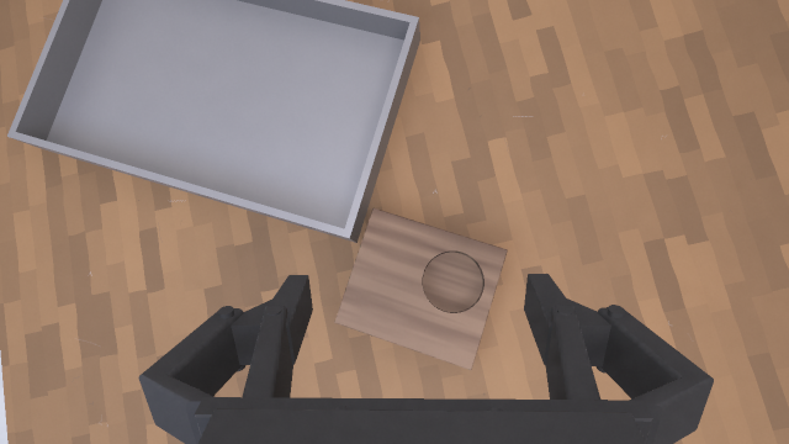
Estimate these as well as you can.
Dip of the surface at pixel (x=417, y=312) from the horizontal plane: 0°
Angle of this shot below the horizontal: 80°
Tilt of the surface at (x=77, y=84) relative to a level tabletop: 1°
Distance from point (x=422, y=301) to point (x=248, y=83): 16.6 centimetres
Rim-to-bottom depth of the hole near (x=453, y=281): 1.0 centimetres
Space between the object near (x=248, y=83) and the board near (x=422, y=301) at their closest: 0.5 centimetres
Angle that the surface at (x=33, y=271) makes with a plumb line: 90°
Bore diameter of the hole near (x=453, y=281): 3.2 centimetres
